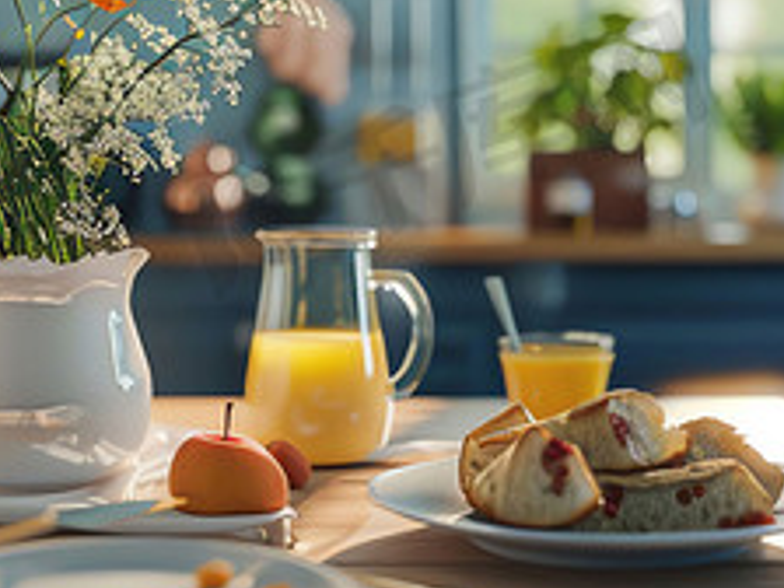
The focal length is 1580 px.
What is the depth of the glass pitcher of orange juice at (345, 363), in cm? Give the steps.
Edge pixels: (334, 228), (334, 466)
Actual size ≈ 17.5 cm
Size in pixels = 466 − 228 = 238 px
Depth = focal length × actual size ÷ size in pixels = 1580 × 17.5 ÷ 238 = 116.2 cm
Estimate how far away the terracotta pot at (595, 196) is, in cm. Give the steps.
Edge pixels: (525, 191), (649, 191)
Actual size ≈ 25.0 cm
Size in pixels = 649 − 525 = 124 px
Depth = focal length × actual size ÷ size in pixels = 1580 × 25.0 ÷ 124 = 318.5 cm
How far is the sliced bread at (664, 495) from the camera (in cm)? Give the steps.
Edge pixels: (576, 526), (774, 510)
Actual size ≈ 10.7 cm
Size in pixels = √((774 − 576)² + (526 − 510)²) = 199 px
Depth = focal length × actual size ÷ size in pixels = 1580 × 10.7 ÷ 199 = 85.0 cm
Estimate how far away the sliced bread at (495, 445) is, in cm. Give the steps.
Edge pixels: (527, 409), (460, 489)
Actual size ≈ 6.1 cm
Size in pixels = √((527 − 460)² + (489 − 409)²) = 104 px
Depth = focal length × actual size ÷ size in pixels = 1580 × 6.1 ÷ 104 = 92.7 cm
